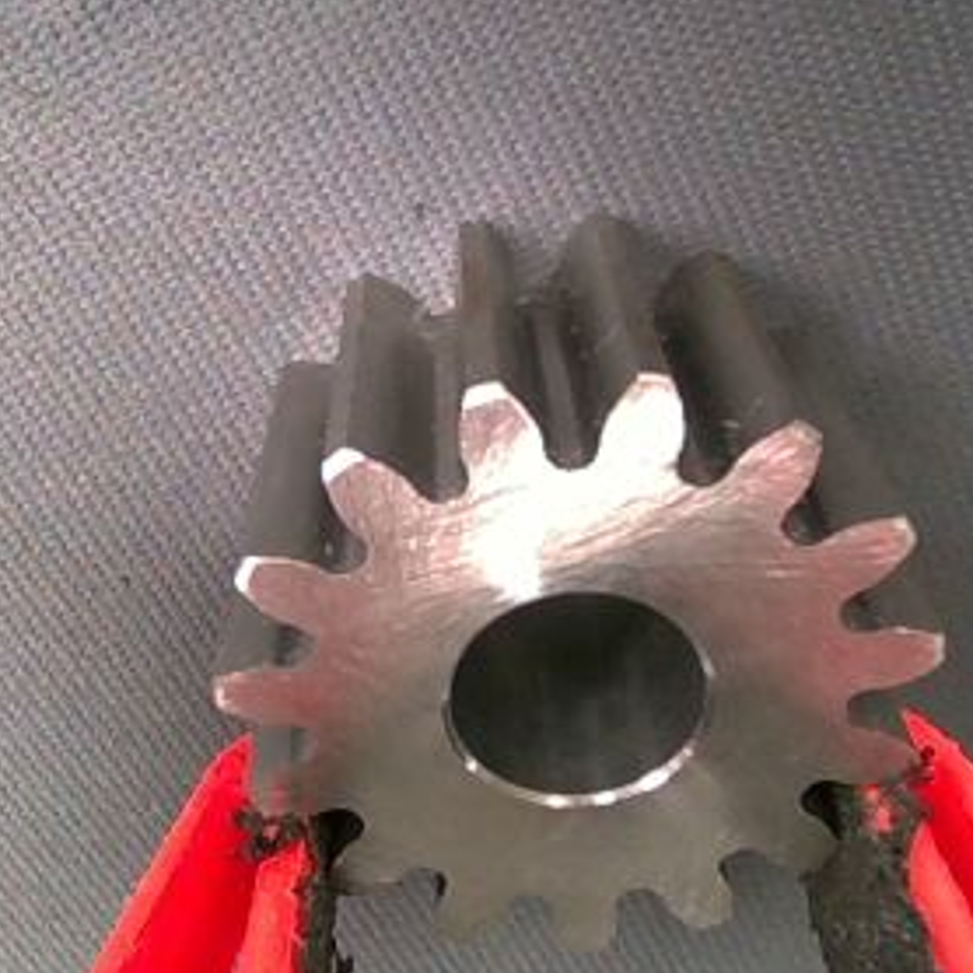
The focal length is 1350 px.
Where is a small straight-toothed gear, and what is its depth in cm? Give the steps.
Location: (565, 656)
Endpoints: (347, 306), (719, 865)
Size in the image = √((719 − 347)² + (865 − 306)²) = 671 px
Physical size ≈ 4.1 cm
Distance = focal length × physical size ÷ size in the image = 1350 × 4.1 ÷ 671 = 8.2 cm
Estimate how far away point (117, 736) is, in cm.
11.0
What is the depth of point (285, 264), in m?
0.094
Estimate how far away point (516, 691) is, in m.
0.085
